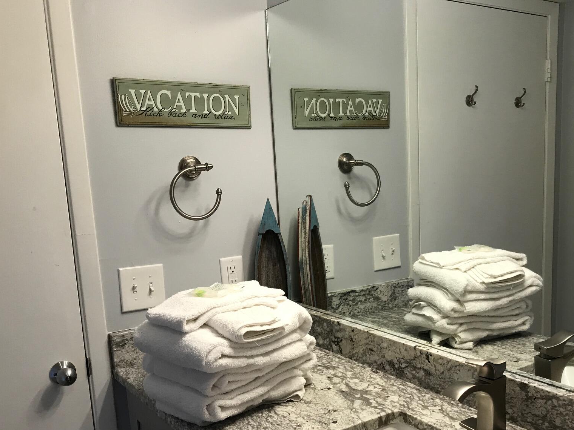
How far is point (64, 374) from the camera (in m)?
1.616
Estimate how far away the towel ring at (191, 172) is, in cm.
177.3
